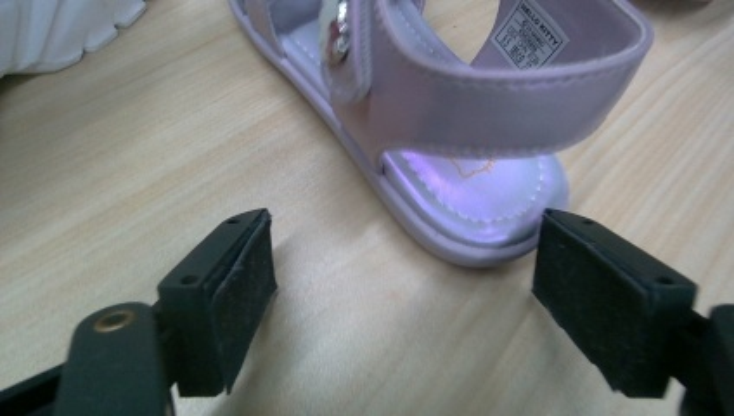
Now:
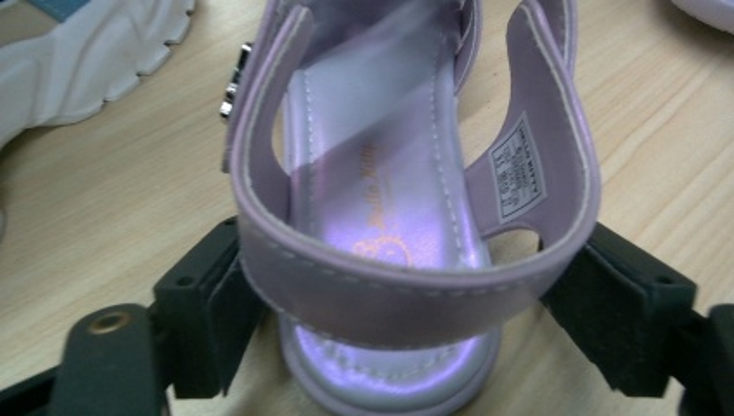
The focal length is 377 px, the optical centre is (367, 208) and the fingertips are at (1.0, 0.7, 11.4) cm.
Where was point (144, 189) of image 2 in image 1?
[133, 130]
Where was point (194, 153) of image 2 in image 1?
[179, 97]
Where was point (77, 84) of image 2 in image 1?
[57, 30]
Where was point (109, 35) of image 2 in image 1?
out of view
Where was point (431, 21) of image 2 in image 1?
out of view
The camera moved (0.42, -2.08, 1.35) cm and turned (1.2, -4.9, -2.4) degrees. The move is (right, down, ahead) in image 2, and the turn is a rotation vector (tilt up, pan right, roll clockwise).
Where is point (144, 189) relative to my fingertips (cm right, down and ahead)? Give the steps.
Same point in image 1: (133, 130)
Lens distortion: small
With the camera's turn undone = (133, 130) rotated by (-1.2, 4.9, 2.4) degrees = (179, 133)
Disparity in y = 133 - 189 = -56 px
Pixels from centre = 133 - 208 = -75 px
Depth = (focal length * move down - pixels from centre * move ahead) / disparity = (377 * (-2.08) - (-75) * 1.35) / (-56) = (-784.16 - (-101.25)) / (-56) = -682.91 / (-56) = 12.2 cm
Right of the camera = (x - centre x) * depth / focal length = (144 - 367) * 12.2 / 377 = -7.2 cm
Down from the camera = (y - centre y) * depth / focal length = (189 - 208) * 12.2 / 377 = -0.6 cm
From the fingertips = (right, down, depth) - fingertips = (-7.2, -0.6, 12.2) - (1.0, 0.7, 11.4) = (-8.2, -1.3, 0.8) cm
Between the fingers? no
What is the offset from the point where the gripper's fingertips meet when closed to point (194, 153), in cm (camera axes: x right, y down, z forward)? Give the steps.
Same point in image 1: (179, 97)
Lens distortion: small
With the camera's turn undone = (179, 97) rotated by (-1.2, 4.9, 2.4) degrees = (223, 103)
Disparity in y = 103 - 153 = -50 px
Pixels from centre = 103 - 208 = -105 px
Depth = (focal length * move down - pixels from centre * move ahead) / disparity = (377 * (-2.08) - (-105) * 1.35) / (-50) = (-784.16 - (-141.75)) / (-50) = -642.41 / (-50) = 12.8 cm
Right of the camera = (x - centre x) * depth / focal length = (194 - 367) * 12.8 / 377 = -5.9 cm
Down from the camera = (y - centre y) * depth / focal length = (153 - 208) * 12.8 / 377 = -1.9 cm
From the fingertips = (right, down, depth) - fingertips = (-5.9, -1.9, 12.8) - (1.0, 0.7, 11.4) = (-6.9, -2.6, 1.4) cm
Between the fingers? no
